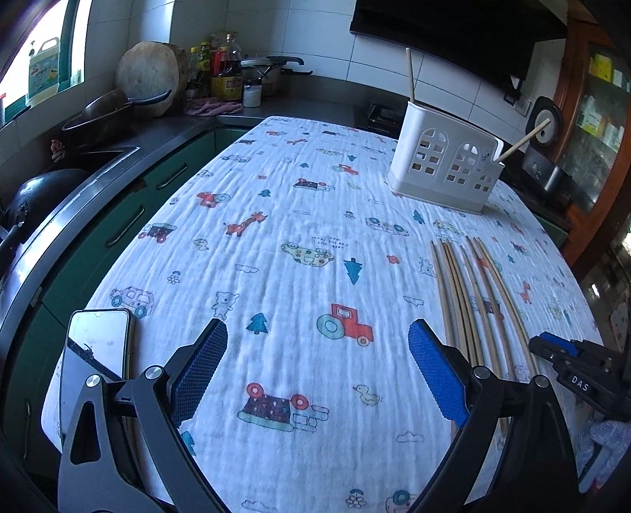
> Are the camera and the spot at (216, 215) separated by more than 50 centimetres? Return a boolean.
false
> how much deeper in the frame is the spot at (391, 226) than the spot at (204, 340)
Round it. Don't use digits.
twenty-one centimetres
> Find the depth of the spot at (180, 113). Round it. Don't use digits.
sixty-two centimetres
